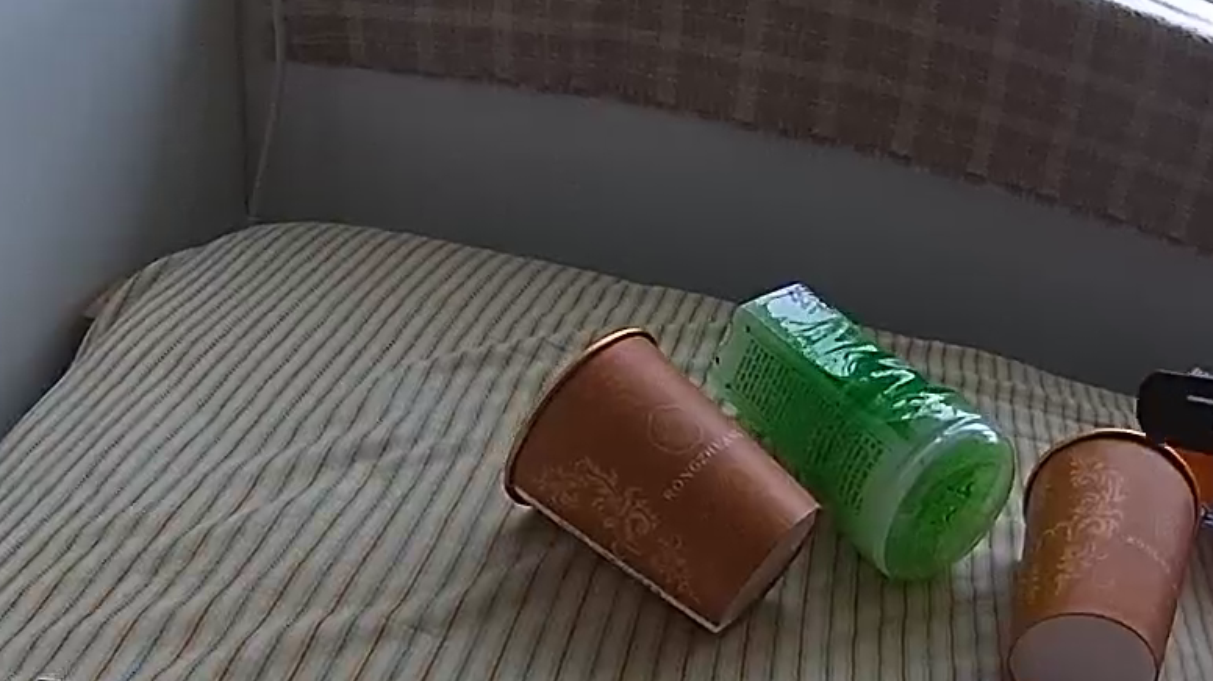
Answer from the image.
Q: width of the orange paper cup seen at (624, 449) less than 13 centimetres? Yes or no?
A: yes
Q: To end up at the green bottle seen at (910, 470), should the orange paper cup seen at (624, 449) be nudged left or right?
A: right
